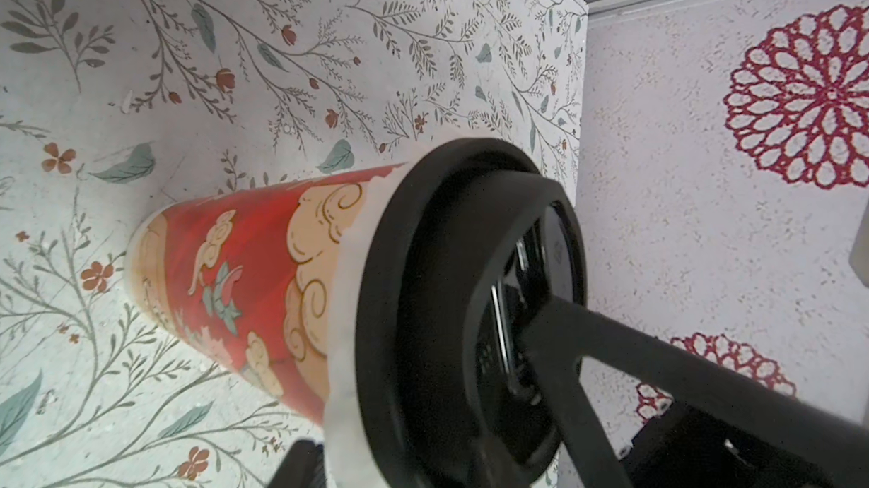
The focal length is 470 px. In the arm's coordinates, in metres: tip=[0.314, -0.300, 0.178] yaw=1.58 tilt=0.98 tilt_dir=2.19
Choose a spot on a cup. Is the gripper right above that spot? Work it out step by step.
Cup: pixel (237, 285)
Going straight down, the gripper lands at: (95, 325)
Error right in the picture ≈ 0.006 m
Error up in the picture ≈ 0.025 m
Picture right, in the arm's axes = (cos(yaw), sin(yaw)) = (cos(1.58), sin(1.58)) = (-0.009, 1.000)
Picture up, in the arm's axes = (-sin(yaw), cos(yaw)) = (-1.000, -0.009)
Move = error right × picture right + error up × picture up = 0.006 × (-0.009, 1.000) + 0.025 × (-1.000, -0.009) = (-0.025, 0.006) m
New position = tip + move = (0.314, -0.300) + (-0.025, 0.006) = (0.289, -0.294) m
Distance to move = √((-0.025)² + 0.006²) = 0.026 m
Lined up (within 0.02 m)? 0.026 ≥ 0.02, so no
